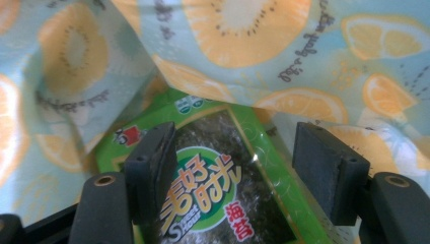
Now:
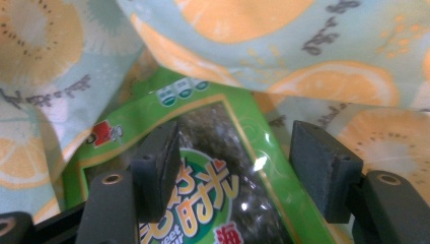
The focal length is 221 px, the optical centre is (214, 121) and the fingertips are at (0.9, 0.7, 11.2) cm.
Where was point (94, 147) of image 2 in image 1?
[126, 147]
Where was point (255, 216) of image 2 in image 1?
[254, 195]
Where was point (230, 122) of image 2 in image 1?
[233, 126]
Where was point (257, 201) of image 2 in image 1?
[255, 185]
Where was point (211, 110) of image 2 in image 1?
[218, 116]
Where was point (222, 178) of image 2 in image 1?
[229, 168]
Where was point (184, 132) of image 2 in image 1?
[197, 134]
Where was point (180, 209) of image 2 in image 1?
[197, 193]
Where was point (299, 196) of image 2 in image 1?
[286, 179]
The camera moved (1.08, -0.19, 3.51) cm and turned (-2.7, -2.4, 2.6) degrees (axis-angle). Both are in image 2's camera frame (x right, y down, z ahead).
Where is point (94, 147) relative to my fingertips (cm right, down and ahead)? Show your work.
Same point in image 1: (126, 147)
Lens distortion: small
Corrected for the turn = (126, 147) rotated by (2.7, 2.4, -2.6) degrees = (138, 140)
Shift in x = 138 - 94 = 44 px
Pixels from centre = 138 - 214 = -76 px
Depth = (focal length × move right - pixels from centre × move ahead) / shift = (221 × 1.08 - (-76) × 3.51) / 44 = (238.68 - (-266.76)) / 44 = 505.44 / 44 = 11.5 cm
Right of the camera = (x - centre x) × depth / focal length = (94 - 214) × 11.5 / 221 = -6.2 cm
Down from the camera = (y - centre y) × depth / focal length = (147 - 121) × 11.5 / 221 = 1.4 cm
From the fingertips = (right, down, depth) - fingertips = (-6.2, 1.4, 11.5) - (0.9, 0.7, 11.2) = (-7.1, 0.7, 0.3) cm
Is that point where the fingertips would close? no
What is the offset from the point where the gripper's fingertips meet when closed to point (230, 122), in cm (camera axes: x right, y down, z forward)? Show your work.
Same point in image 1: (233, 126)
Lens distortion: small, but there's too little parallax to triangulate reliably
Depth by eye ≈ 10.6 cm
Right of the camera = (x - centre x) × depth / focal length = (230 - 214) × 10.6 / 221 = 0.8 cm
Down from the camera = (y - centre y) × depth / focal length = (122 - 121) × 10.6 / 221 = 0.0 cm
From the fingertips = (right, down, depth) - fingertips = (0.8, 0.0, 10.6) - (0.9, 0.7, 11.2) = (-0.1, -0.7, -0.6) cm
Is that point where the fingertips would close? yes
